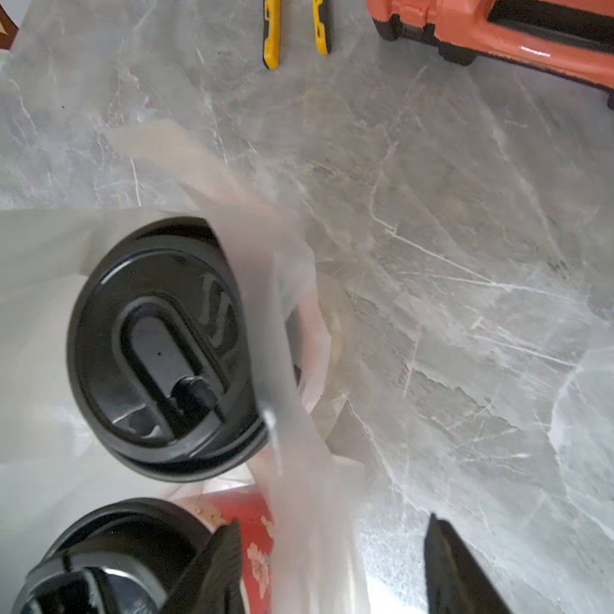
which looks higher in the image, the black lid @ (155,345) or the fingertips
the black lid @ (155,345)
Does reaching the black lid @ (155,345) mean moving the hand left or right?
left
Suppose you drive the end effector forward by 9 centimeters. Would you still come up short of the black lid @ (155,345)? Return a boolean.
false
